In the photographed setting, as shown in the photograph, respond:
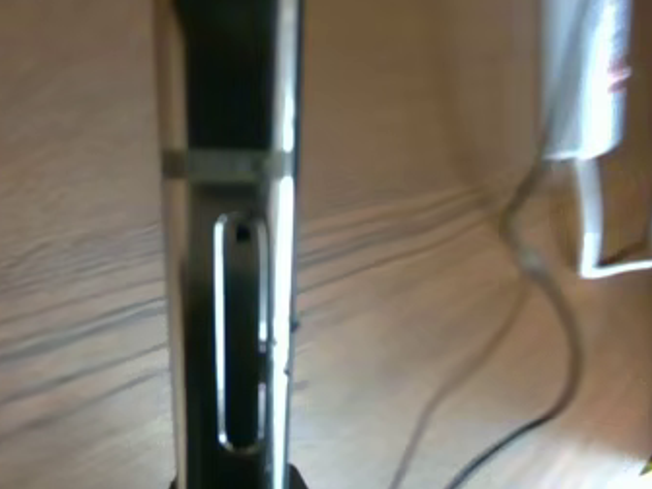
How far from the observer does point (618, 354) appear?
607 millimetres

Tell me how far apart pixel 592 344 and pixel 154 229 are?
45.6 cm

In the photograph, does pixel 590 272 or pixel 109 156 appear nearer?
pixel 109 156

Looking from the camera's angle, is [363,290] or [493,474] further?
[493,474]

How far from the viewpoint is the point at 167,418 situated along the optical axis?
201mm

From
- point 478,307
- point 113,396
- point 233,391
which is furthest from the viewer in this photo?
point 478,307

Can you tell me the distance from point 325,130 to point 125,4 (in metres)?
0.095

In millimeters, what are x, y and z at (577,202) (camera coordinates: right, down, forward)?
(178, -29, 476)

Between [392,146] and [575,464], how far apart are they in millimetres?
392

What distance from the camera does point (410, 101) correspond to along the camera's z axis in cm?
29.5

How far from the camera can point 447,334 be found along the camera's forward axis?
0.344 metres

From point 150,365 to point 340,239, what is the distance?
4.00 inches

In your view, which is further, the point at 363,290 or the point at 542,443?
the point at 542,443

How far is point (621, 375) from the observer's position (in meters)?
0.627

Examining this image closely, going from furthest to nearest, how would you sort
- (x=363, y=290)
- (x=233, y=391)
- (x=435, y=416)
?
(x=435, y=416) → (x=363, y=290) → (x=233, y=391)

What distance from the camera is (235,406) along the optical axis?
0.197 ft

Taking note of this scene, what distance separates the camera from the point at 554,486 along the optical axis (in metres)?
0.512

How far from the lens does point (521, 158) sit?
0.393 meters

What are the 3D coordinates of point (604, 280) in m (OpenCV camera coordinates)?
(0.228, 0.030, 0.548)

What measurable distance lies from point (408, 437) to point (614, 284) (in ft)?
1.062

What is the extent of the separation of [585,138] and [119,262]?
1.063 ft

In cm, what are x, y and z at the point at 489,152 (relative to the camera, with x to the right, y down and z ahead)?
(8.8, -5.0, 36.0)

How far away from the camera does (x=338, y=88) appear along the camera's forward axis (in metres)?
0.255
